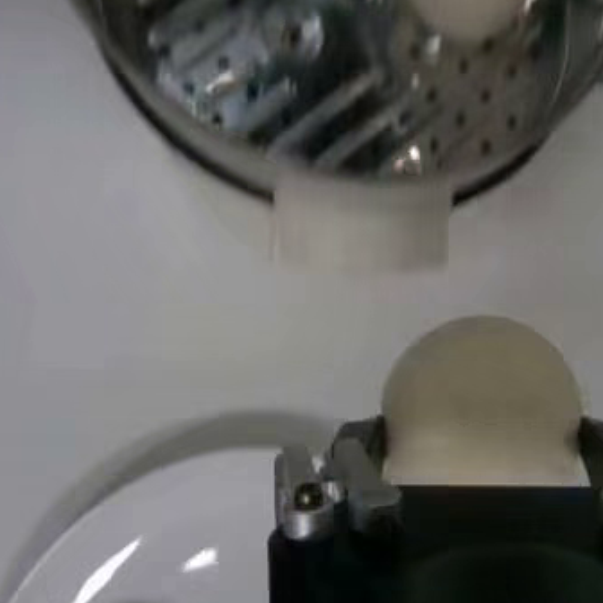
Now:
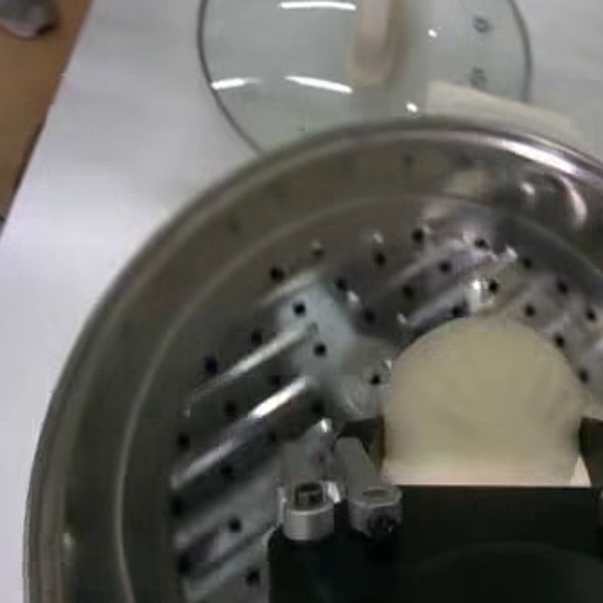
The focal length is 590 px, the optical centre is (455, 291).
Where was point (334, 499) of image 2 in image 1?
on the gripper
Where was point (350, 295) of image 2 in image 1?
out of view
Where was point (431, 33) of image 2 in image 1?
out of view
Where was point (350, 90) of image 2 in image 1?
out of view
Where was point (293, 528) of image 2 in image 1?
on the gripper
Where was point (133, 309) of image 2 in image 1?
out of view
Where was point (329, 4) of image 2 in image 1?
out of view
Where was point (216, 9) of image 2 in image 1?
out of view
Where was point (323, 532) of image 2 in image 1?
on the gripper
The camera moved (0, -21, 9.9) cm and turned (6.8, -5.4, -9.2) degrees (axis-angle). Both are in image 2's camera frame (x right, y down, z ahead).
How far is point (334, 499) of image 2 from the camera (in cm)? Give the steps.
In image 1: it moves with the camera, so can't triangulate
Depth ≈ 15.3 cm
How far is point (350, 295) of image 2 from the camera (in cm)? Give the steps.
In image 1: out of view, so can't triangulate
Depth ≈ 30.5 cm
